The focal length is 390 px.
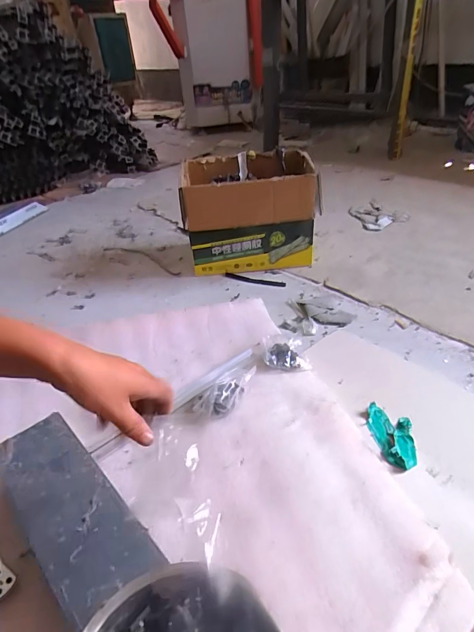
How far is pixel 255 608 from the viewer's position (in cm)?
33.2

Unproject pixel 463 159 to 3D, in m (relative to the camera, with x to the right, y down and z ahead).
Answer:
(0.967, -0.668, 1.683)

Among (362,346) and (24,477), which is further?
(362,346)

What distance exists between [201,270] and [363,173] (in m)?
0.944

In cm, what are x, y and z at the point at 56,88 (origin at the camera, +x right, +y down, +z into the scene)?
(-73.1, -92.3, 159.8)

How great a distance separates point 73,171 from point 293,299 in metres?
1.422

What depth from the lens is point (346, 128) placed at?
2.115 m

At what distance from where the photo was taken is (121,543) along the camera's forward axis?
42.9cm

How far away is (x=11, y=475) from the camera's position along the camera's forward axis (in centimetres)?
50.8

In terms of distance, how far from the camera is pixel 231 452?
554mm

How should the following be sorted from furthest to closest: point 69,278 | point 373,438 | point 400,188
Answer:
point 400,188 → point 69,278 → point 373,438

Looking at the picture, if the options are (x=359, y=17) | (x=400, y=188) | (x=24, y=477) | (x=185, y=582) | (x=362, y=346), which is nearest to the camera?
(x=185, y=582)

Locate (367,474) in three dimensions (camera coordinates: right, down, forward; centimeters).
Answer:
(17.2, 20.9, 52.0)

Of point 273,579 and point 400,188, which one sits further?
point 400,188

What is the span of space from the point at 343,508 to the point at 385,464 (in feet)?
0.326

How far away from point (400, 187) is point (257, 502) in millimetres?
1354

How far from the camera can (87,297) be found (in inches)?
39.52

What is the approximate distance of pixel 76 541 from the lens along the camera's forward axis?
0.433 metres

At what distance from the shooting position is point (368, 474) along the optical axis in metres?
0.520

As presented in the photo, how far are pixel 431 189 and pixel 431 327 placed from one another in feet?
2.775

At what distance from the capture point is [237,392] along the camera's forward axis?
24.75 inches

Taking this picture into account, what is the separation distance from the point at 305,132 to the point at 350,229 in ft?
4.069

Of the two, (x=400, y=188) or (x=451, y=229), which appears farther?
(x=400, y=188)
